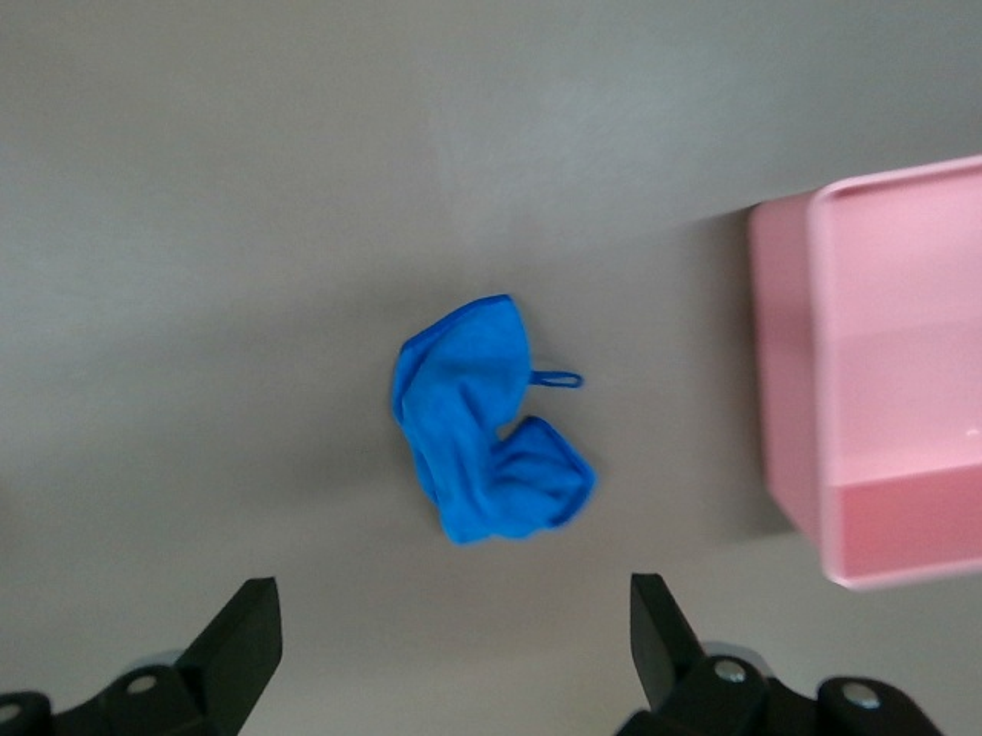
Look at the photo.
Does the pink bin at 867,261 come before or after the image centre in a left-to-right scan? after
Does the pink bin at 867,261 come before or after the image centre in a right-to-left scan? before
